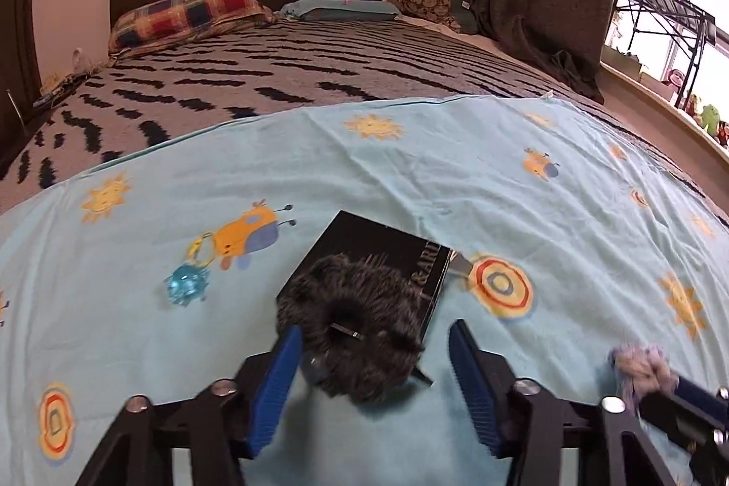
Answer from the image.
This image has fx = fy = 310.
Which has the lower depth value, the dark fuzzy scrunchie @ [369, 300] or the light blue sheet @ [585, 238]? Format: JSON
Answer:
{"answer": "dark fuzzy scrunchie"}
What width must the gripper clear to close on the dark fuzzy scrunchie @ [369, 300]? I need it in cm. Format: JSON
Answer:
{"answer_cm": 5.1}
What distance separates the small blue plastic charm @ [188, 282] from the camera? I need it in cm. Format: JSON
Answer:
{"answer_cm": 16.4}
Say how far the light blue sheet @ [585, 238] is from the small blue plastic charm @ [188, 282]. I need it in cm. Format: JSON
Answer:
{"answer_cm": 29.1}
